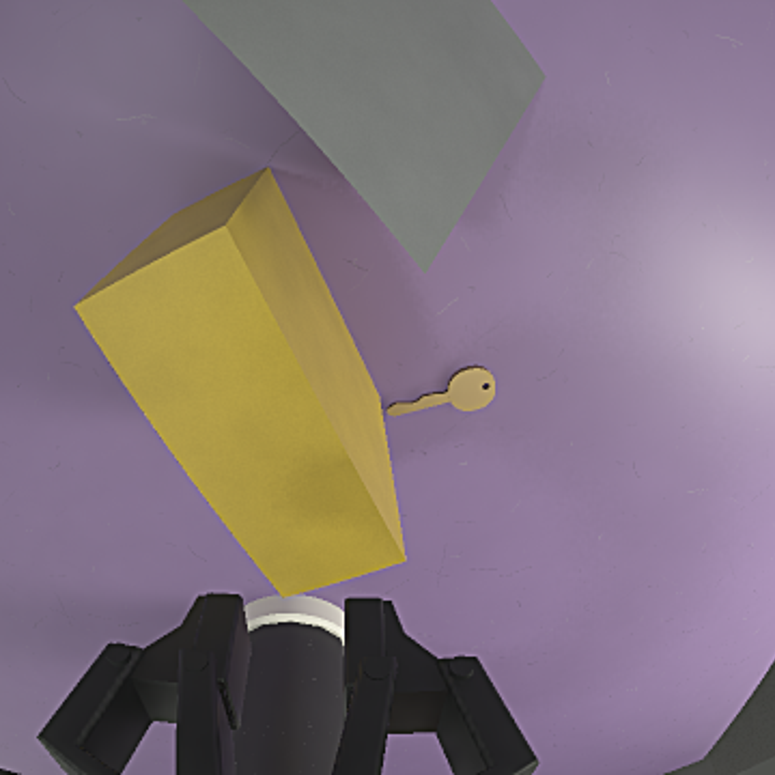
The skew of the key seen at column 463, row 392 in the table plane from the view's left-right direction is 23°.
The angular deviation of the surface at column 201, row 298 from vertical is 90°.
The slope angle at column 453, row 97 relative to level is 50°.
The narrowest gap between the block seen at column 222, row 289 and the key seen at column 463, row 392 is 0.8 centimetres.
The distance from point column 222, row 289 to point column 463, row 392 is 17.8 centimetres.
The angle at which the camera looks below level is 60°.
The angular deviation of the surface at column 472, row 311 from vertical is 90°.
